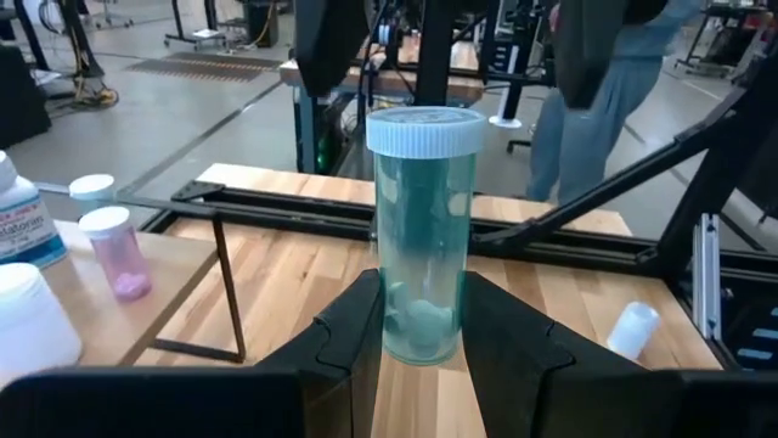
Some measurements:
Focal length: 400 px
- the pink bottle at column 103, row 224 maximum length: 6.5 centimetres
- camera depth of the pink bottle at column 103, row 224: 24.0 centimetres
